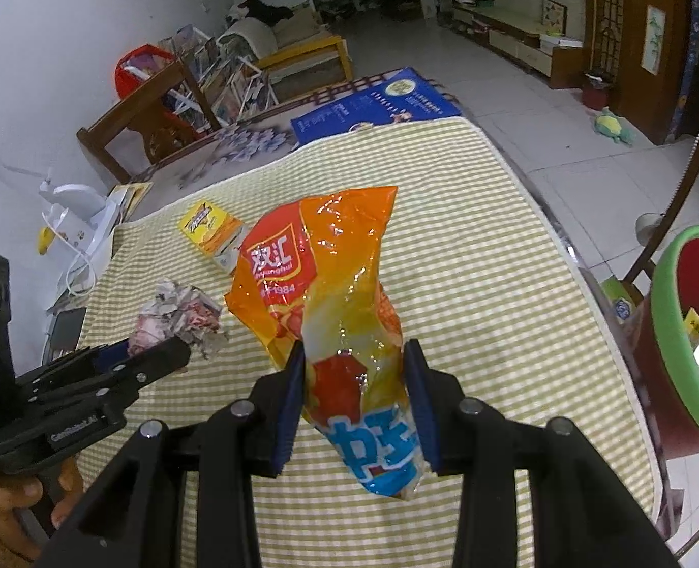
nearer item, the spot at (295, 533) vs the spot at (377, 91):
The spot at (295, 533)
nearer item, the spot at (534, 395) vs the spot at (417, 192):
The spot at (534, 395)
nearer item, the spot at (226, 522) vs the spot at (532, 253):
The spot at (226, 522)
